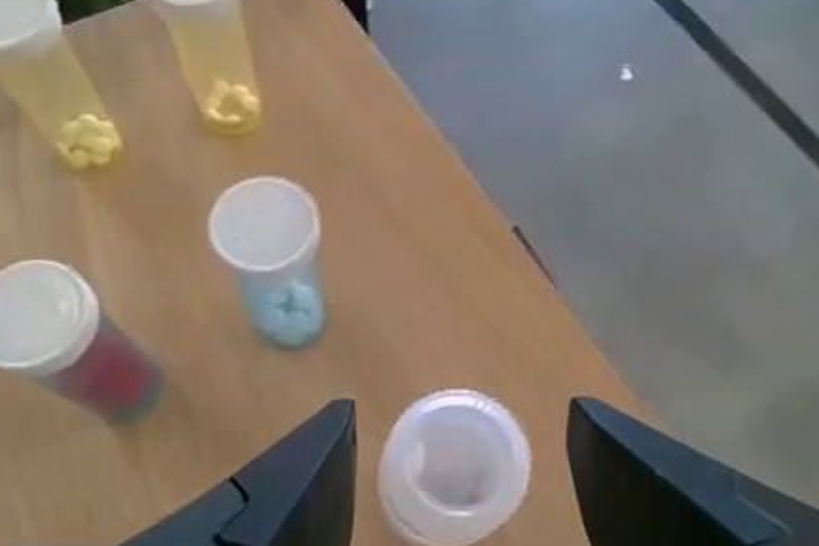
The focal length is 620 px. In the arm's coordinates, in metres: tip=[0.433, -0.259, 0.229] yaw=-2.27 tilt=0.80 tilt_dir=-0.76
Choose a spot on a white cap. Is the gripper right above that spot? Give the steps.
White cap: at (459, 457)
Spot straight below the gripper: (456, 454)
Offset right in the image ≈ 0.001 m
Offset up in the image ≈ -0.001 m
Image right, in the arm's axes = (cos(yaw), sin(yaw)) = (cos(-2.27), sin(-2.27)) = (-0.644, -0.765)
Image up, in the arm's axes = (-sin(yaw), cos(yaw)) = (0.765, -0.644)
Move = offset right × image right + offset up × image up = 0.001 × (-0.644, -0.765) + (-0.001) × (0.765, -0.644) = (-0.001, 0.000) m
New position = tip + move = (0.433, -0.259) + (-0.001, 0.000) = (0.432, -0.259) m
Distance to move = √((-0.001)² + 0.000²) = 0.001 m
Lined up (within 0.02 m)? 0.001 < 0.02, so yes
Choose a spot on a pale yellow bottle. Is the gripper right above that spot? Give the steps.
Pale yellow bottle: at (4, 14)
Spot straight below the gripper: (456, 454)
Offset right in the image ≈ -0.122 m
Offset up in the image ≈ 0.116 m
Image right, in the arm's axes = (cos(yaw), sin(yaw)) = (cos(-2.27), sin(-2.27)) = (-0.644, -0.765)
Image up, in the arm's axes = (-sin(yaw), cos(yaw)) = (0.765, -0.644)
Move = offset right × image right + offset up × image up = -0.122 × (-0.644, -0.765) + 0.116 × (0.765, -0.644) = (0.167, 0.019) m
New position = tip + move = (0.433, -0.259) + (0.167, 0.019) = (0.600, -0.240) m
Distance to move = √(0.167² + 0.019²) = 0.168 m
Lined up (within 0.02 m)? 0.168 ≥ 0.02, so no
